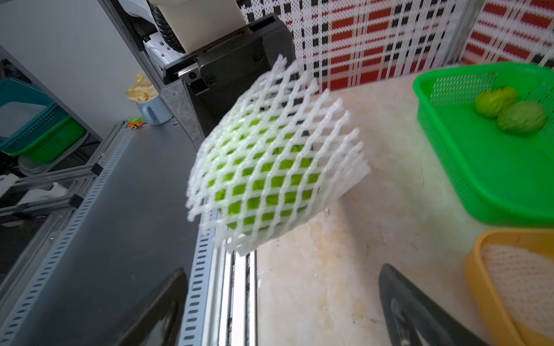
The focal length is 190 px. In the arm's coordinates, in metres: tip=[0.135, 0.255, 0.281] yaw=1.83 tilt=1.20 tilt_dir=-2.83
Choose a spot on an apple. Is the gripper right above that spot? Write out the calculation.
Apple: at (261, 182)
Spot straight below the gripper: (304, 332)
Offset right in the image ≈ -0.005 m
Offset up in the image ≈ 0.031 m
Image right, in the arm's axes = (cos(yaw), sin(yaw)) = (cos(1.83), sin(1.83)) = (-0.256, 0.967)
Image up, in the arm's axes = (-sin(yaw), cos(yaw)) = (-0.967, -0.256)
Move = offset right · image right + offset up · image up = -0.005 · (-0.256, 0.967) + 0.031 · (-0.967, -0.256) = (-0.029, -0.013) m
New position = tip + move = (0.135, 0.255) + (-0.029, -0.013) = (0.106, 0.242) m
Length of the move = √((-0.029)² + (-0.013)²) = 0.032 m
Lined up (within 0.02 m)? 0.032 ≥ 0.02, so no
